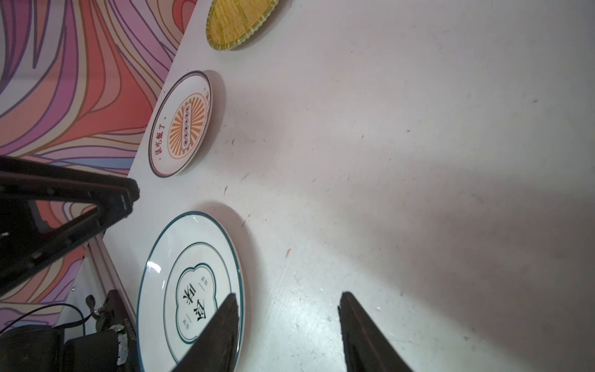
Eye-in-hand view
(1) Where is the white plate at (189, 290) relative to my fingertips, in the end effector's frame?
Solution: Left by 0.132 m; down by 0.144 m; forward by 0.121 m
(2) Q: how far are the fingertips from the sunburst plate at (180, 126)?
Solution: Around 0.368 m
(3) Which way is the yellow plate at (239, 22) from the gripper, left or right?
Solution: Left
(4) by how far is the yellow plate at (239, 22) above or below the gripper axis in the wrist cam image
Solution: Up by 0.157 m
